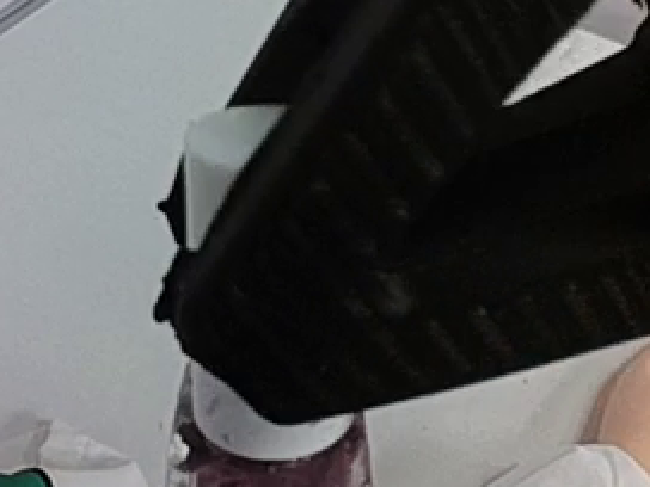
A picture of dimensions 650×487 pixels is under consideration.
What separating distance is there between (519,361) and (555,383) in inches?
15.64

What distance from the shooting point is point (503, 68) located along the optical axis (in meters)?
0.050

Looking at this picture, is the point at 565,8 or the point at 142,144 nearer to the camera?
the point at 565,8

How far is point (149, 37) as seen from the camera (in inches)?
24.85

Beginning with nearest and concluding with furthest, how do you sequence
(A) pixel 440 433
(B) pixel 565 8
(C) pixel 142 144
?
(B) pixel 565 8
(A) pixel 440 433
(C) pixel 142 144

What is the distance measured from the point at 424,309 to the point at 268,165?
16mm

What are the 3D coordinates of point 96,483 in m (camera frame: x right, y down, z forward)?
(-0.098, 0.107, 0.338)

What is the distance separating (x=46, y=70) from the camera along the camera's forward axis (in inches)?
23.55

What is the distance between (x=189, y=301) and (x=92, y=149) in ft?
1.664

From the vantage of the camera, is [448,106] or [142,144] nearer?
[448,106]

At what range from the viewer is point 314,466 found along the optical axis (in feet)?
0.251

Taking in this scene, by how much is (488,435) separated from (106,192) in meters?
0.282

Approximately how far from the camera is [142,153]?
1.776ft

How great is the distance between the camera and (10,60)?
0.604m

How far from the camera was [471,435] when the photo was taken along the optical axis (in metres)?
0.415

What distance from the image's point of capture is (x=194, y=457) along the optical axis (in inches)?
3.09

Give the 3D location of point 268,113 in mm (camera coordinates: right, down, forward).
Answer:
(-5, -12, 72)

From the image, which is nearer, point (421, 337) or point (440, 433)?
point (421, 337)

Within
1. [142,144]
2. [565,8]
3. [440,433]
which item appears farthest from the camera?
[142,144]

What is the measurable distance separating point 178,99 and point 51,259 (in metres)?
0.167

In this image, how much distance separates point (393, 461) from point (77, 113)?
0.337 m

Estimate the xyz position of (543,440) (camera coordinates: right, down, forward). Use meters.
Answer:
(0.115, 0.106, 0.415)

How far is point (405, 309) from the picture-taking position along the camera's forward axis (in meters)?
0.060
